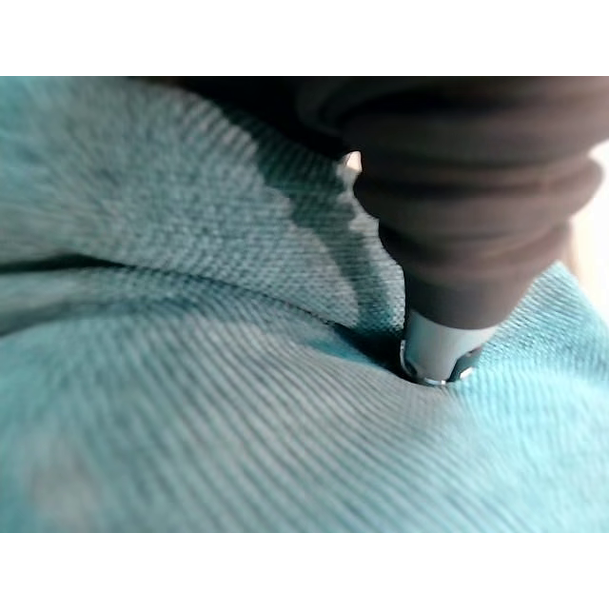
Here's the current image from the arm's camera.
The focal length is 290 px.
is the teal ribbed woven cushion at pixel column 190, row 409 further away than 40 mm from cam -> yes
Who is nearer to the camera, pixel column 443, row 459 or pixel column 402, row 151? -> pixel column 402, row 151
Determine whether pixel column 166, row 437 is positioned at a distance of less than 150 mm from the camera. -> yes
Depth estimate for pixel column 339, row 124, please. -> roughly 68 mm
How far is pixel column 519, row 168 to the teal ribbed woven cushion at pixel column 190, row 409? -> roughly 98 mm
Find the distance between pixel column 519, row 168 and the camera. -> roughly 59 mm
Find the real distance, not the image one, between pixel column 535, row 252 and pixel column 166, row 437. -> roughly 107 mm
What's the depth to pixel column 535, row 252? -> roughly 74 mm
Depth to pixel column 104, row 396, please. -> roughly 80 mm
